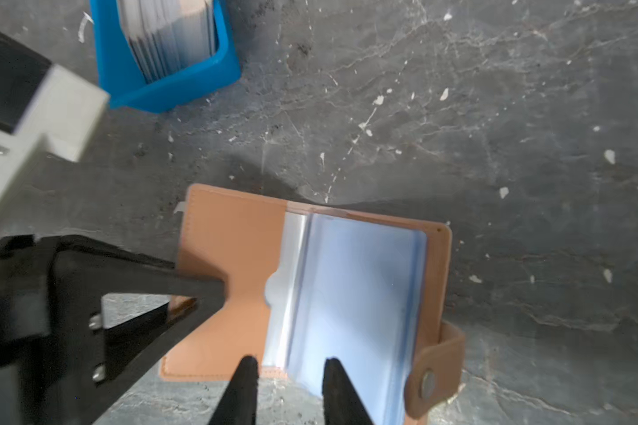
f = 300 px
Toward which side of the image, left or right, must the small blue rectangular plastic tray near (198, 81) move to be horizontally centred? right
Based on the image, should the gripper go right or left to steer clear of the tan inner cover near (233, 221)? right
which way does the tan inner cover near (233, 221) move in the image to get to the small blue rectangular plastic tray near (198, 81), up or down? up
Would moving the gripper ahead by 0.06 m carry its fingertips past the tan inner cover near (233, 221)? Nope
